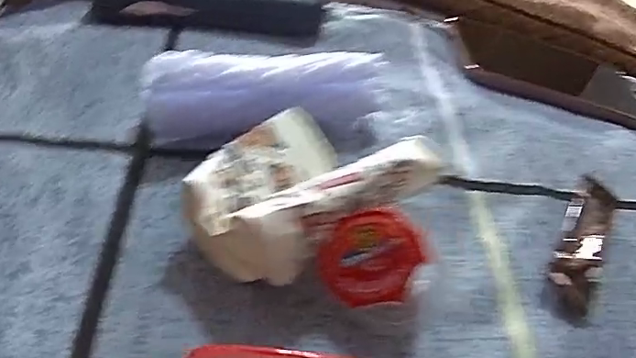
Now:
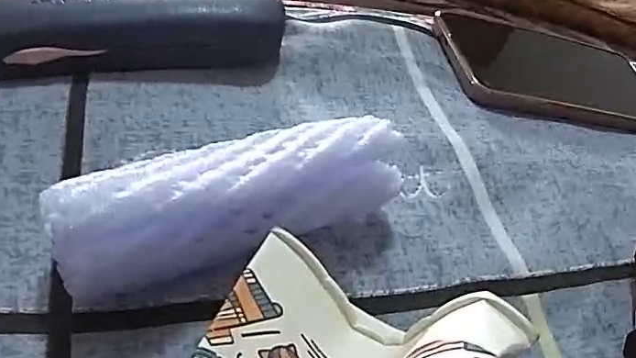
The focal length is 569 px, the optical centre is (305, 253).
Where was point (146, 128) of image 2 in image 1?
hidden
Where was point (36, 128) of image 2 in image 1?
[142, 51]
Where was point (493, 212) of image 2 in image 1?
[459, 141]
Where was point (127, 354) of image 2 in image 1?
[182, 168]
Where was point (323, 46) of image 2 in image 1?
[354, 29]
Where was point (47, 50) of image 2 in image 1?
[155, 5]
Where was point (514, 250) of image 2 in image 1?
[470, 164]
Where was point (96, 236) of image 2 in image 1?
[176, 93]
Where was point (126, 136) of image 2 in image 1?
hidden
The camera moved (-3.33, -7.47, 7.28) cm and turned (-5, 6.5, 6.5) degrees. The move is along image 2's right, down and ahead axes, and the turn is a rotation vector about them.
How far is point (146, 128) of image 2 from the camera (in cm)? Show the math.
In image 1: hidden, so can't triangulate
Depth by eye ≈ 20.3 cm
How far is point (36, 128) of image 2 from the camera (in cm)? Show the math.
In image 1: (142, 51)
Lens distortion: too large to triangulate
Depth by eye ≈ 19.2 cm
